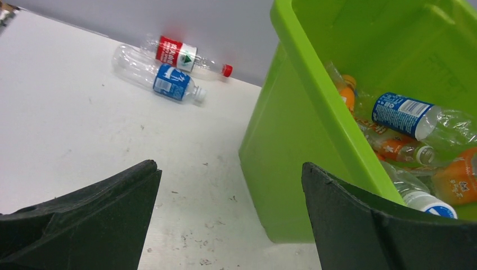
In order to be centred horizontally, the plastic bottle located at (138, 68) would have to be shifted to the right.
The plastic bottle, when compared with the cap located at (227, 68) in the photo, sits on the left.
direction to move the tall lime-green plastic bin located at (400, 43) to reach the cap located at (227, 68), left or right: left
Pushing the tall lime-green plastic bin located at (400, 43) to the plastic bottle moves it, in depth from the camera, farther
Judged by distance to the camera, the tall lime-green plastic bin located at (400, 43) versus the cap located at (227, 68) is closer.
